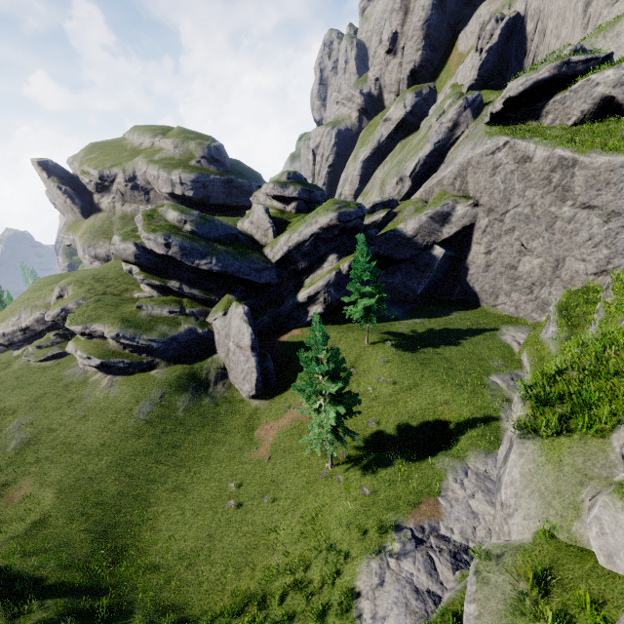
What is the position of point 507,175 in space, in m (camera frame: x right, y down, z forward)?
(19.12, -13.30, 30.52)

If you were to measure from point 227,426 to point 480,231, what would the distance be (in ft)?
110

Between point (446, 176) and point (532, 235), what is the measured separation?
1294 cm

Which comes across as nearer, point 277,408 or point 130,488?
point 130,488

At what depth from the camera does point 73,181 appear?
196ft

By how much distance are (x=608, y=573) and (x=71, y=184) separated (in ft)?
261

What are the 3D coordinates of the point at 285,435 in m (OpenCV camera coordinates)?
(-2.17, 9.97, 25.22)

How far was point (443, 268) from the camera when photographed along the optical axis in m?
38.8

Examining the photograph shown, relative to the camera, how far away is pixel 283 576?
50.7ft

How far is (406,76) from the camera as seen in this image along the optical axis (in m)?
61.9

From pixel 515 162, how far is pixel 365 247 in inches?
671

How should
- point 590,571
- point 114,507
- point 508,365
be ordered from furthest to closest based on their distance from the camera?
point 508,365 → point 114,507 → point 590,571

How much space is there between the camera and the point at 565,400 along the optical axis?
10781 millimetres

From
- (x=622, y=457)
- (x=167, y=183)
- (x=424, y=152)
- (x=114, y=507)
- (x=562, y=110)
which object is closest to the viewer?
(x=622, y=457)

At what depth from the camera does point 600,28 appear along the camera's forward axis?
36281mm

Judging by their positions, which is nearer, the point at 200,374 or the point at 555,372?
the point at 555,372

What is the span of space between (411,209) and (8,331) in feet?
183

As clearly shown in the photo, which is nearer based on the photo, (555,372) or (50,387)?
(555,372)

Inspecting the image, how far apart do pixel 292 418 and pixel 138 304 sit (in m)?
21.4

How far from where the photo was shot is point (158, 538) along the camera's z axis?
64.1 feet

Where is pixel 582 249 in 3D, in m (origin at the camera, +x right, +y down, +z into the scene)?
(22.41, -5.21, 25.84)

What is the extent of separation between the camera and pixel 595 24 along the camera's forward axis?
128ft

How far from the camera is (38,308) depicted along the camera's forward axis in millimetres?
41781
